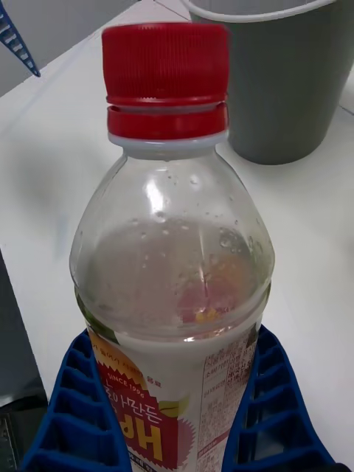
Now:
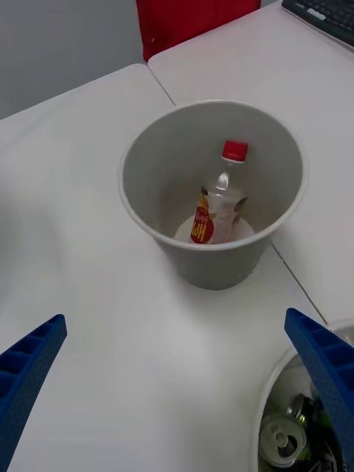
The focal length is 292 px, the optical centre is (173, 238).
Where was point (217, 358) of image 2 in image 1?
[314, 220]
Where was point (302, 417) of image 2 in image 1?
out of view
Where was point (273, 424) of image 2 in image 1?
out of view
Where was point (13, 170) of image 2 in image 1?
[43, 120]
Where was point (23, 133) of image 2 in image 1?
[45, 89]
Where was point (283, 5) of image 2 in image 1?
out of view
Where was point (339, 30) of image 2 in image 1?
out of view
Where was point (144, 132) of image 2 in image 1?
out of view
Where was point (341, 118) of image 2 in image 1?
out of view
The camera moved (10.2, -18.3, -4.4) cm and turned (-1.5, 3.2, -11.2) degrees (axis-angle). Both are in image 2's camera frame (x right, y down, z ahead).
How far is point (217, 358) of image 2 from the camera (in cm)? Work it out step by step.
In image 1: (314, 220)
Lens distortion: small
Corrected for the turn = (314, 220) rotated by (1.5, -3.2, 11.2) degrees = (296, 238)
Disparity in y = 238 - 358 = -120 px
Pixels from centre = 238 - 238 = 0 px
Depth = (focal length * move down - pixels from centre * move ahead) / disparity = (292 * (-18.3) - 0 * (-4.4)) / (-120) = (-5343.6 - 0) / (-120) = -5343.6 / (-120) = 44.5 cm
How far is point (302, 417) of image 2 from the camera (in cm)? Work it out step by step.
In image 1: out of view, so can't triangulate
Estimated depth ≈ 36.3 cm
